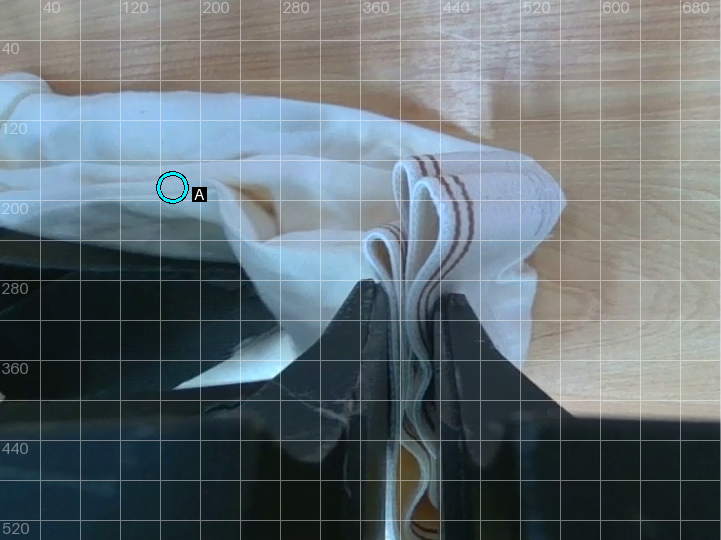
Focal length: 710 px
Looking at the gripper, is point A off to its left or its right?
Hmm, left.

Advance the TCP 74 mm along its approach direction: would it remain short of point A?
No

